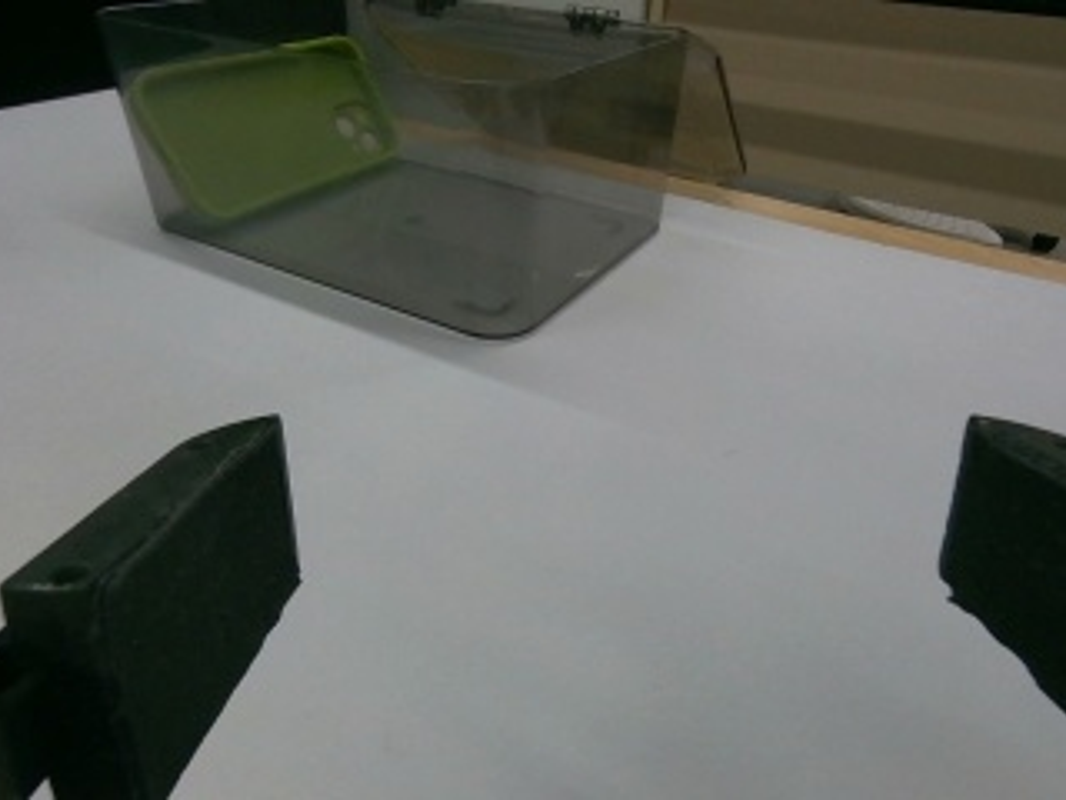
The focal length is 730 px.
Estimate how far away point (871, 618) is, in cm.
18.5
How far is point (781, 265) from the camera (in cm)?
36.2
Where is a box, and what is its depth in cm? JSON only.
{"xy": [418, 158], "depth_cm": 25.7}
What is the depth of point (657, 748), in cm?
15.5
